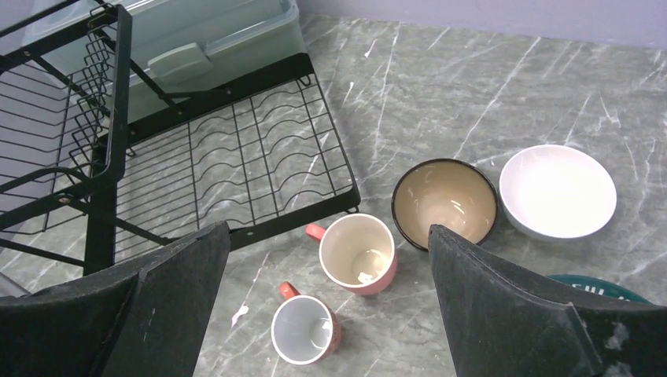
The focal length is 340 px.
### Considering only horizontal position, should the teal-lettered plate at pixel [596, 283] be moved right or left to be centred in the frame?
left

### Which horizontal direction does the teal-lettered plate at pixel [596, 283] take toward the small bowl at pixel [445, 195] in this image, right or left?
left

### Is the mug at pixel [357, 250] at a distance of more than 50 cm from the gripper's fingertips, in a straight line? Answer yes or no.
No

